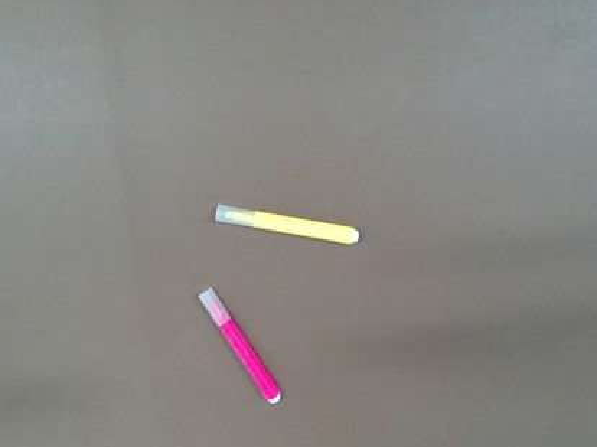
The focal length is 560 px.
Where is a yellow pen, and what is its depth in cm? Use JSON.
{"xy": [228, 215], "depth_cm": 51.3}
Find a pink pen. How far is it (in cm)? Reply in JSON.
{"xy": [209, 299], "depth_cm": 53.6}
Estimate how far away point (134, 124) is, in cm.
49.2
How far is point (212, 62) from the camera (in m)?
0.479
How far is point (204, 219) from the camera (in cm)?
51.6
